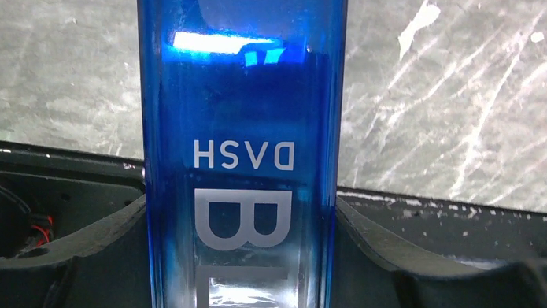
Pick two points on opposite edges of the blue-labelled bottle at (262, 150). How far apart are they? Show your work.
True size ≈ 5.8 cm
Edges: (145, 150), (337, 150)
Size in the image = 337 - 145 = 192 px
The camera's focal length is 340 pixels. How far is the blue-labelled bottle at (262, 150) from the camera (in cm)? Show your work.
Depth = focal length × true size / size in the image = 340 × 5.8 / 192 = 10.3 cm
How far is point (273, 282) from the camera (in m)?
0.107
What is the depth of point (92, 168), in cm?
22.4
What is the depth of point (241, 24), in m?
0.093
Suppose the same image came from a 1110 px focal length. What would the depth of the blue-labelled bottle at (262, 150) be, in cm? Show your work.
Depth = focal length × true size / size in the image = 1110 × 5.8 / 192 = 33.5 cm
